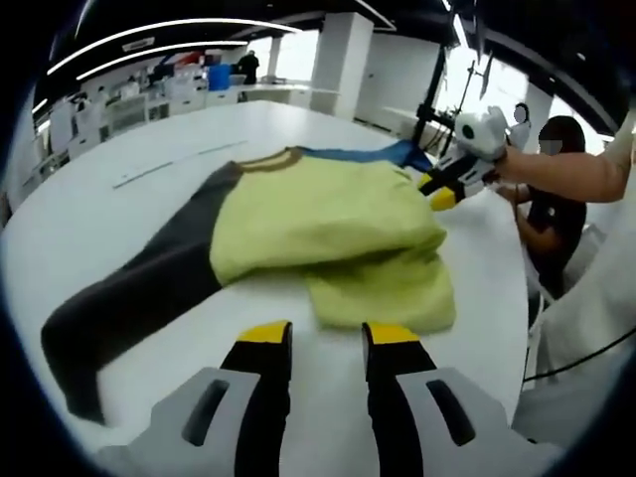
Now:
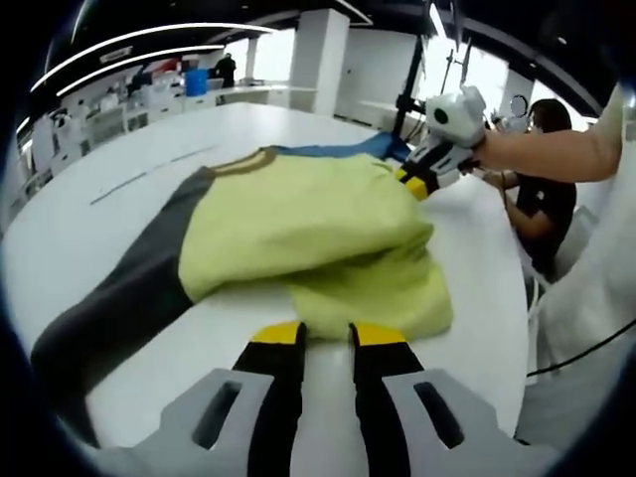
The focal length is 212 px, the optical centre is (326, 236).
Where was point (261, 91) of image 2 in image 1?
[283, 90]
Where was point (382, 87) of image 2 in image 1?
[403, 94]
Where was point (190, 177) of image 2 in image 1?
[218, 170]
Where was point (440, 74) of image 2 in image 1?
[461, 84]
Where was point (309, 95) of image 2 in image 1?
[331, 97]
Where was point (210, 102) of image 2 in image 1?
[231, 98]
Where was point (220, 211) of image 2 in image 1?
[248, 204]
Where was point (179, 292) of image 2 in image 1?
[209, 275]
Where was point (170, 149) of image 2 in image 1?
[195, 142]
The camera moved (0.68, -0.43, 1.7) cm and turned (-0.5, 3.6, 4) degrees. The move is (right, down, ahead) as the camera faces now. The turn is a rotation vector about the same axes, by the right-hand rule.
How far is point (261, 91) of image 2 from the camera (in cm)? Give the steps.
Same point in image 1: (283, 90)
Lens distortion: too large to triangulate
Depth by eye ≈ 225.2 cm
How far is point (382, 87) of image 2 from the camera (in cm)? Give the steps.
Same point in image 1: (403, 94)
Lens distortion: too large to triangulate
Depth by eye ≈ 341.0 cm
